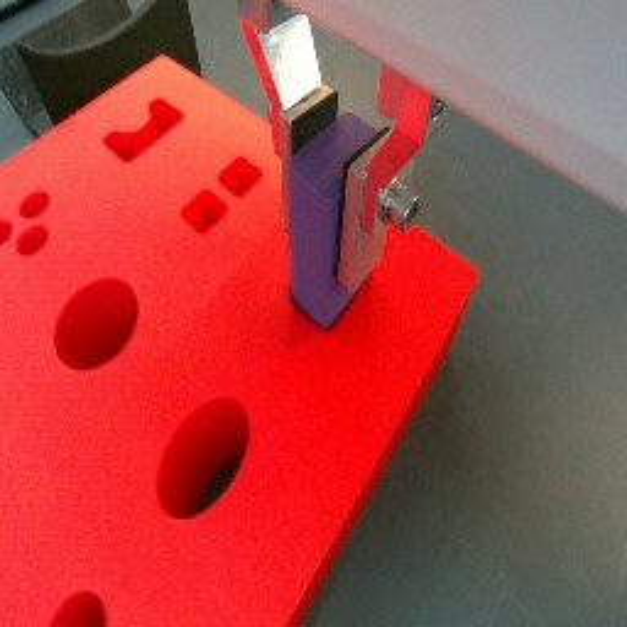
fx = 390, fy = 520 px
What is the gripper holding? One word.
Block

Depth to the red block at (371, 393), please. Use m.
0.143 meters

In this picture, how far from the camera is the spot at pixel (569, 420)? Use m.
0.187 meters

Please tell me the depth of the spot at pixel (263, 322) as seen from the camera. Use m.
0.158 meters

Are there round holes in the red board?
Yes, the red board has several round holes.

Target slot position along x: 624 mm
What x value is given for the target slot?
624 mm

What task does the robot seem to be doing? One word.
Insertion

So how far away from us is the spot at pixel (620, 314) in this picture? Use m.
0.213 meters

